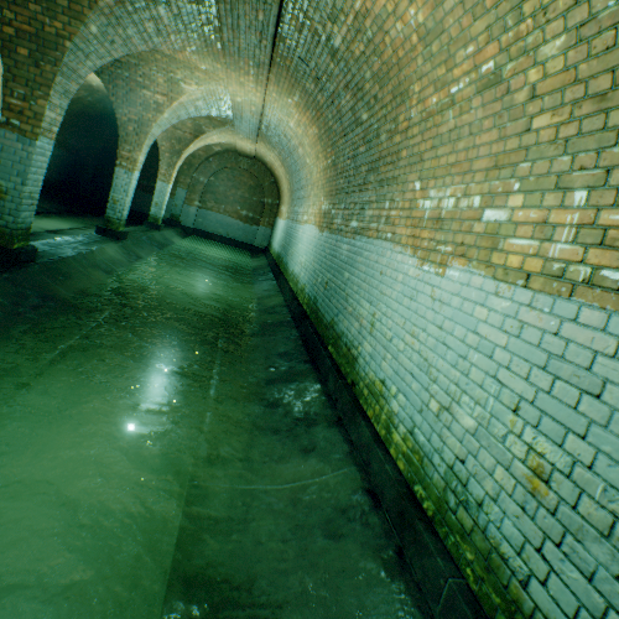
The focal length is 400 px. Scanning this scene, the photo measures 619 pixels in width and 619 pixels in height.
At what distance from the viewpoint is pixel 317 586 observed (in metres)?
2.47

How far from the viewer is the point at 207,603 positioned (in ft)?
7.60

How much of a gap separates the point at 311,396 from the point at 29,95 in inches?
215

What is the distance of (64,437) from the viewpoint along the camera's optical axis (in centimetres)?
346

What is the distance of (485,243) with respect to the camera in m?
2.61

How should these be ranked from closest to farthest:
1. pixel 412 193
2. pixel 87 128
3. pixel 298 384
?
pixel 412 193 < pixel 298 384 < pixel 87 128

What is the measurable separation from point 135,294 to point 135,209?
14.2m

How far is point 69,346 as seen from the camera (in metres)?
4.81

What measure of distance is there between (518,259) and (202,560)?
8.62 feet

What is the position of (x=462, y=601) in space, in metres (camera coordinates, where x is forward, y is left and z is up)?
(2.06, -0.76, -1.43)

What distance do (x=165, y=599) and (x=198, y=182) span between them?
1955 cm

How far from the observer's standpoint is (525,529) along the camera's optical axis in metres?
1.90

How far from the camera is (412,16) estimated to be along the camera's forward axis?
126 inches

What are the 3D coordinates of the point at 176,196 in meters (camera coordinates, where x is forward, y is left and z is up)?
(19.35, 6.50, 5.63)

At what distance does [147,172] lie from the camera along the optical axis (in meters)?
19.5

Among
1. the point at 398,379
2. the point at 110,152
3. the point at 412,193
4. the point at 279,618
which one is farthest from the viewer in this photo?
the point at 110,152

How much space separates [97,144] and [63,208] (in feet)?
15.0

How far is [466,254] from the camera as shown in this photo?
2.82 meters

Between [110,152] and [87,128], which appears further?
[110,152]

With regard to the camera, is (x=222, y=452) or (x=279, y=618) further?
(x=222, y=452)

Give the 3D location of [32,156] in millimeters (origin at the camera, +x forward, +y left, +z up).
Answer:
(5512, 3837, 2146)

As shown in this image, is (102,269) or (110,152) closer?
(102,269)

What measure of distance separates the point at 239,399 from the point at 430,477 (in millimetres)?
2553
